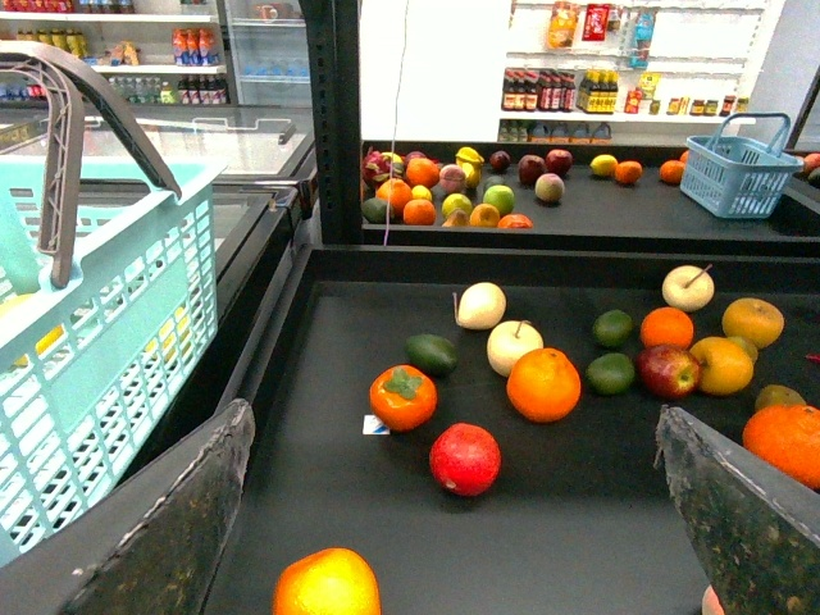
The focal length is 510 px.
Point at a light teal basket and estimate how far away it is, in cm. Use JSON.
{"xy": [90, 333], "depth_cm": 33.0}
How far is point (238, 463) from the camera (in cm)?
9.4
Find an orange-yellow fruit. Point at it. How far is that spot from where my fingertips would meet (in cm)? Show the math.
Where the fingertips would meet: at (453, 419), depth ≈ 10.2 cm
Orange-yellow fruit: at (327, 583), depth ≈ 43.1 cm
Ahead = object depth - fingertip depth = 43.1 - 10.2 = 32.9 cm
Right of the fingertips ≈ -7.8 cm
Down from the fingertips ≈ 20.9 cm
Straight-line distance = √(ahead² + right² + down²) = √(32.9² + (-7.8)² + 20.9²) = 39.7 cm
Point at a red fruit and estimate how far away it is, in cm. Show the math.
Position in the image: (464, 456)
Opposite edges: (440, 434), (491, 485)
Span in pixels = √((491 - 440)² + (485 - 434)²) = 72 px
Real span ≈ 7.9 cm
Depth = focal length × real span / span in pixels = 510 × 7.9 / 72 = 56.0 cm
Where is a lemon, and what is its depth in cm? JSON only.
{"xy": [602, 165], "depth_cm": 168.1}
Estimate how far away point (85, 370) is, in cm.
32.5
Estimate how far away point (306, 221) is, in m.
1.08
